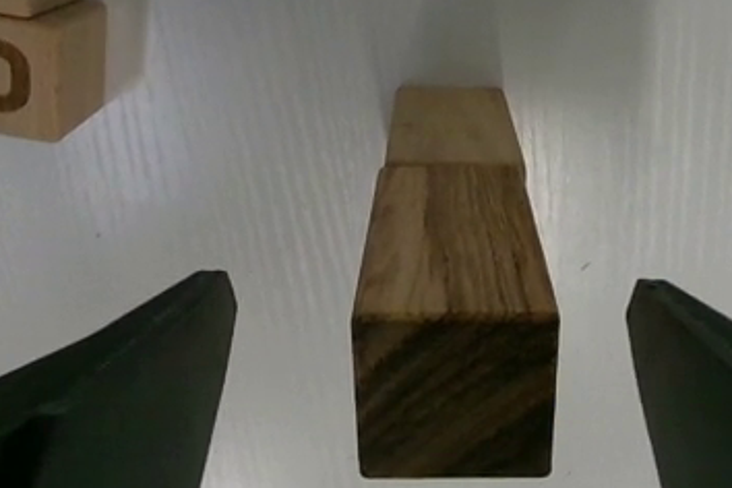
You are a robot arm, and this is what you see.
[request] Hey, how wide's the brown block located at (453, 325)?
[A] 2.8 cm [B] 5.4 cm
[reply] A
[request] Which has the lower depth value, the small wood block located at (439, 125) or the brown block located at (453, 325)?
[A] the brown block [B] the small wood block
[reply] A
